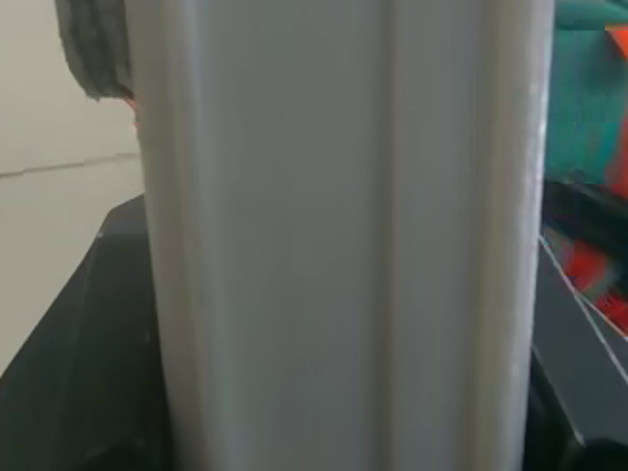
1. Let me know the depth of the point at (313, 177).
roughly 0.058 m
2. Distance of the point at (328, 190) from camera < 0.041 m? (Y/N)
N
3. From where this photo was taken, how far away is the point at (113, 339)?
roughly 0.063 m
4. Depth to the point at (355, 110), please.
roughly 0.058 m
